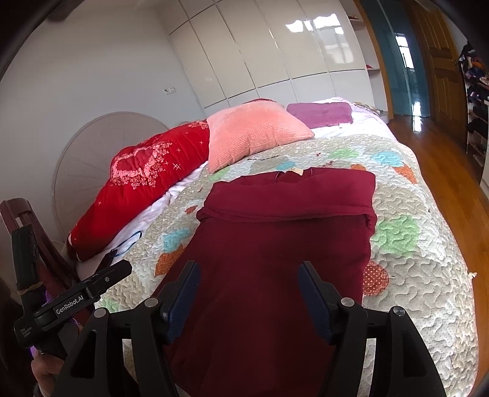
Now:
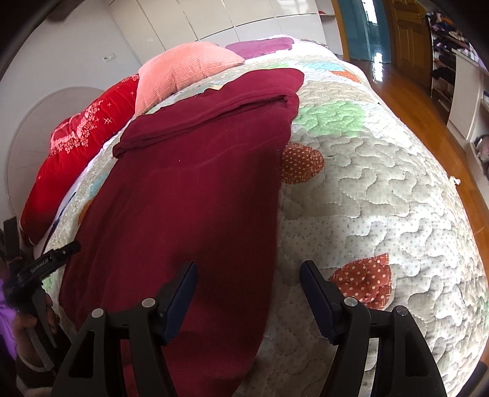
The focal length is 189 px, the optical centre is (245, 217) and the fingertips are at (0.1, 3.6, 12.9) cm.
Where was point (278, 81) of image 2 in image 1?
[363, 195]
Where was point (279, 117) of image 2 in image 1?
[362, 235]
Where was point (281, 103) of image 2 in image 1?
[363, 220]
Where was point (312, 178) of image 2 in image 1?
[380, 293]
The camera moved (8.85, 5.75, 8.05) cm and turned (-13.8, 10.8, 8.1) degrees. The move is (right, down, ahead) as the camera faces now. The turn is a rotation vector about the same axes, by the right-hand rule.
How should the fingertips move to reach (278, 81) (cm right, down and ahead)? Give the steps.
In image 1: (363, 195)
Lens distortion: too large to triangulate
Depth ≈ 22.2 cm
Right of the camera ≈ 4.9 cm
Down from the camera ≈ -20.0 cm
Offset = (right, down, depth) - fingertips = (4.9, -20.0, 22.2) - (0.1, 3.6, 12.9) = (4.8, -23.6, 9.3) cm
Between the fingers? no
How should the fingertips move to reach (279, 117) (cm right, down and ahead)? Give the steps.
In image 1: (362, 235)
Lens distortion: too large to triangulate
Depth ≈ 18.9 cm
Right of the camera ≈ 3.8 cm
Down from the camera ≈ -11.2 cm
Offset = (right, down, depth) - fingertips = (3.8, -11.2, 18.9) - (0.1, 3.6, 12.9) = (3.7, -14.8, 6.0) cm
Between the fingers? no
